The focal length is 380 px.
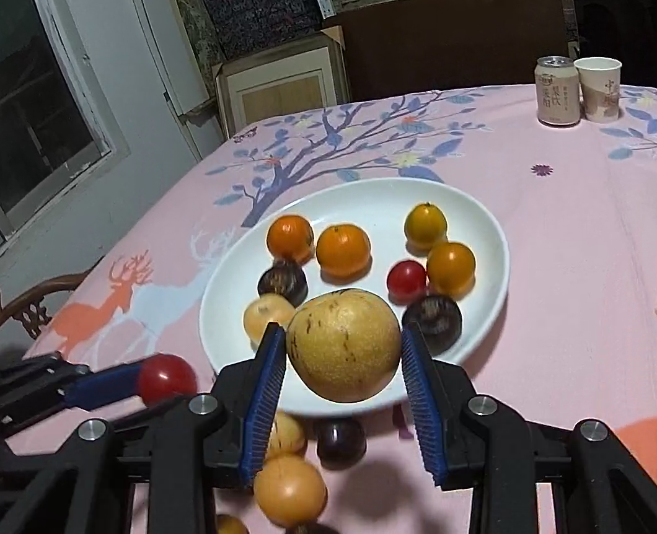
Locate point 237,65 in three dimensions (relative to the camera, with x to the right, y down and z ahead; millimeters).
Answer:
(-413, -879, 1486)

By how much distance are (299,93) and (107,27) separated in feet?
2.865

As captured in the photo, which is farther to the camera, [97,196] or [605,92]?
[97,196]

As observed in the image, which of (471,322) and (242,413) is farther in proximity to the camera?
(471,322)

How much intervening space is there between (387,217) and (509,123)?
0.274 m

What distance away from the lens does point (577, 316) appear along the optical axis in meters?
0.234

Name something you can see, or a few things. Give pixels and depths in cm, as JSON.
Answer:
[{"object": "speckled yellow melon", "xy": [344, 352], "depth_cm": 10.9}]

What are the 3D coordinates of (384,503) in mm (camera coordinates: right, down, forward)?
(31, 139, 191)

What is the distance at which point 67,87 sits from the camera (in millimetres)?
1134

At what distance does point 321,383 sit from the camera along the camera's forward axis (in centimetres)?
11.4

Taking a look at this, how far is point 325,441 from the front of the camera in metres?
0.211

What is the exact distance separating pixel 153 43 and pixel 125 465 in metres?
1.737

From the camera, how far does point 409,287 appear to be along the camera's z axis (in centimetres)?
28.1

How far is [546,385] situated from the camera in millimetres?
208

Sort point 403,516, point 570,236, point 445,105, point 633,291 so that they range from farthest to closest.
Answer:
1. point 445,105
2. point 570,236
3. point 633,291
4. point 403,516

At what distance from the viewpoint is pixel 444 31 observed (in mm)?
1105

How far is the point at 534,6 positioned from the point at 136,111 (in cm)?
156.2

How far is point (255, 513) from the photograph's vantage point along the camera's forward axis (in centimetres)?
20.5
